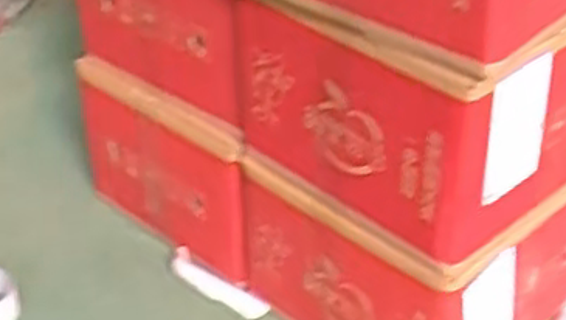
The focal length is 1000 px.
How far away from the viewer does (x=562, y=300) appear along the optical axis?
115.4cm

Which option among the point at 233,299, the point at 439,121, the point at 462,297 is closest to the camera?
the point at 439,121

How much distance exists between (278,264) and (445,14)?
41.4 cm

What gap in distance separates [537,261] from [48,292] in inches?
25.60

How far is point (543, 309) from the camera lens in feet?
3.70

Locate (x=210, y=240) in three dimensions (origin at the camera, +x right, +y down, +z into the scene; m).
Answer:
(-0.087, 0.096, 1.210)

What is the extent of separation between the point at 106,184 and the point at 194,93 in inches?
10.21

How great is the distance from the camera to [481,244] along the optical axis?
93.4 cm

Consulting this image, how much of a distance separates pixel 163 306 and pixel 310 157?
0.35 metres

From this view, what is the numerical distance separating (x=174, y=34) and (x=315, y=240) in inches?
11.28

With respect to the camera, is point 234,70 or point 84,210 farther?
point 84,210

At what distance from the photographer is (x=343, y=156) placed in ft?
3.16

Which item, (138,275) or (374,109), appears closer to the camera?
(374,109)

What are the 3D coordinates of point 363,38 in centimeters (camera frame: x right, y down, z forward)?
(7.0, -10.5, 86.7)

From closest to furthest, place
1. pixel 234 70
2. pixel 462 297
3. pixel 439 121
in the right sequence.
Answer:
pixel 439 121, pixel 462 297, pixel 234 70

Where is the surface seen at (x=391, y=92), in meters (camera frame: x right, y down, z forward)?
(0.094, -0.059, 0.872)

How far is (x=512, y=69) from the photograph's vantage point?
827 millimetres

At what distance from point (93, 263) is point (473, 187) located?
642 millimetres

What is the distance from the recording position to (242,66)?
1022 millimetres

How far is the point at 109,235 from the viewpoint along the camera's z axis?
1387mm

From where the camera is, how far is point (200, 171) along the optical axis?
115.4cm

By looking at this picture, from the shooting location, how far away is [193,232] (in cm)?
122.4

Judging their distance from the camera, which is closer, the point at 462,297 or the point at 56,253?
the point at 462,297
